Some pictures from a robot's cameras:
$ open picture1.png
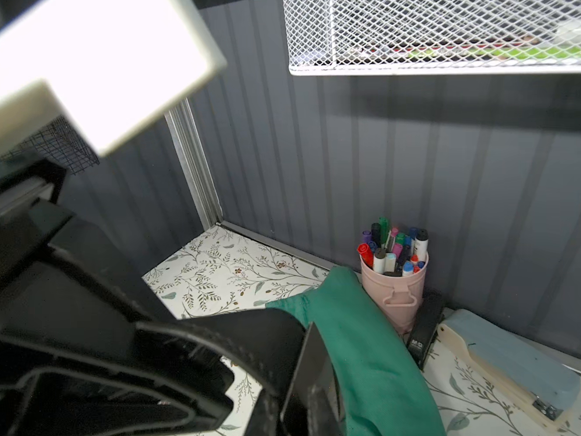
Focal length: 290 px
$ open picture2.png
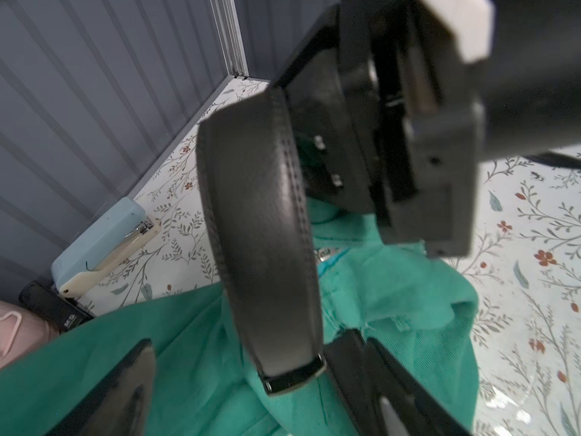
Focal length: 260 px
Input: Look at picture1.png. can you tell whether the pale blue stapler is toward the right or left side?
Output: Right
